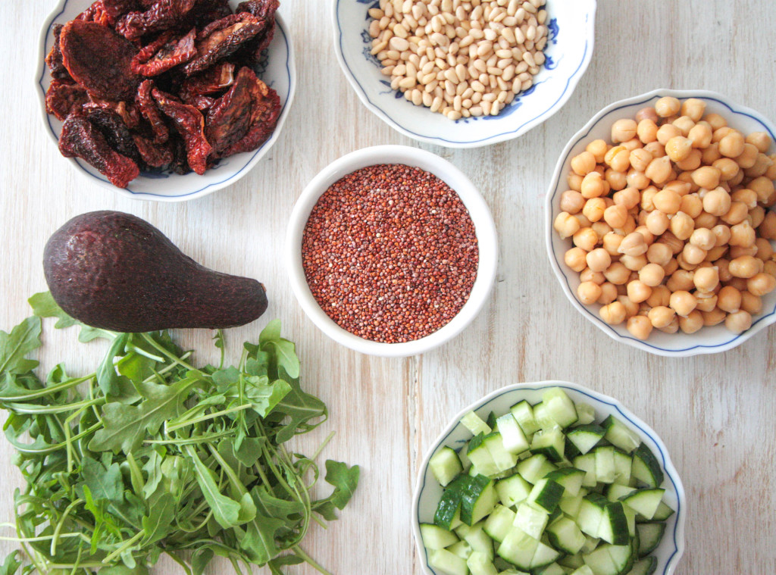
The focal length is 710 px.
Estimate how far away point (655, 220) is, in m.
0.30
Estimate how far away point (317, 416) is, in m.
0.34
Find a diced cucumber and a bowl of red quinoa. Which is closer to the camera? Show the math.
Diced cucumber: pixel (477, 499), depth ≈ 29.9 cm
Bowl of red quinoa: pixel (391, 251), depth ≈ 33.1 cm
Comparison: 29.9 < 33.1
Answer: diced cucumber
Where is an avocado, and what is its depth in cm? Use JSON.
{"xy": [139, 279], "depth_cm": 31.1}
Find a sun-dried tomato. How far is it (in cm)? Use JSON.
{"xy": [236, 110], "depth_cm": 31.6}
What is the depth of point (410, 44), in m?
0.34
